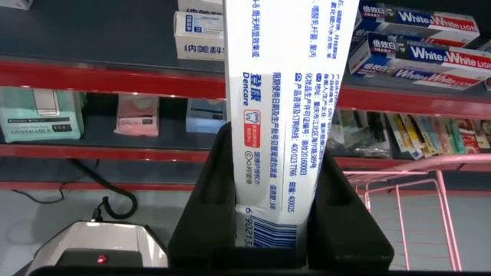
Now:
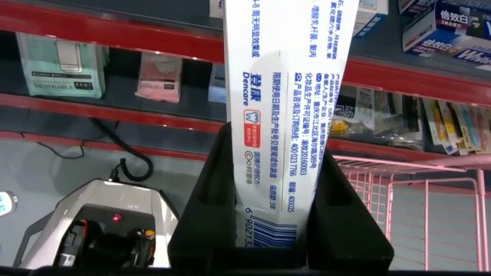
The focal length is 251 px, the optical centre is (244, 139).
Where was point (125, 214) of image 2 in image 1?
[110, 254]
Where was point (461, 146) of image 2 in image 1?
[425, 151]
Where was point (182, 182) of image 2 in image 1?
[168, 215]
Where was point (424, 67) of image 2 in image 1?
[370, 86]
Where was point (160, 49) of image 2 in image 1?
[137, 90]
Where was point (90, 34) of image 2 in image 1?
[67, 82]
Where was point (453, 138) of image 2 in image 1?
[417, 144]
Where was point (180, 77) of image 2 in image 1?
[158, 112]
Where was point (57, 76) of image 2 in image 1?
[34, 121]
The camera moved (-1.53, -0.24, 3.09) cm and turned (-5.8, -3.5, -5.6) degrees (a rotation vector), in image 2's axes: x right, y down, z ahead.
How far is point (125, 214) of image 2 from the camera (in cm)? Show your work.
Same point in image 1: (110, 254)
Lens distortion: small
Corrected for the turn = (110, 254) rotated by (5.8, 3.5, 5.6) degrees = (125, 210)
Shift in y = 210 - 214 = -4 px, too small to triangulate
Estimated depth ≈ 89.2 cm
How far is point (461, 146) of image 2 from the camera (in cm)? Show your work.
Same point in image 1: (425, 151)
Lens distortion: small
Corrected for the turn = (425, 151) rotated by (5.8, 3.5, 5.6) degrees = (448, 145)
Shift in x = 448 - 461 = -13 px
Pixels from centre = 448 - 244 = 204 px
Depth = (focal length × move right - pixels from centre × move ahead) / shift = (251 × (-1.53) - 204 × 3.09) / (-13) = (-384.03 - 630.36) / (-13) = -1014.39 / (-13) = 78.0 cm
